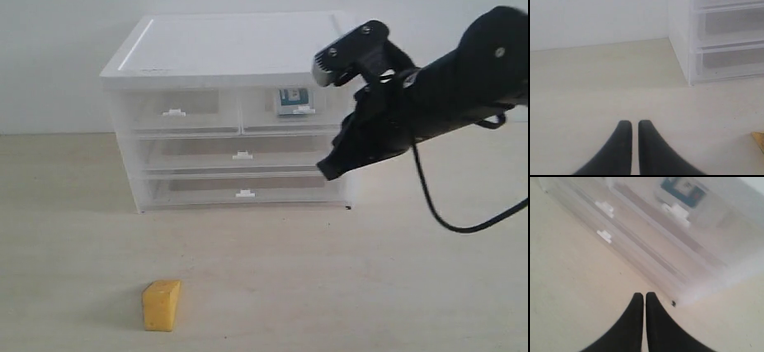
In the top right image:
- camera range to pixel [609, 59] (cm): 60
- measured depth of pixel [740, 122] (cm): 39
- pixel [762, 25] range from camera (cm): 42
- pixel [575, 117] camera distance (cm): 42
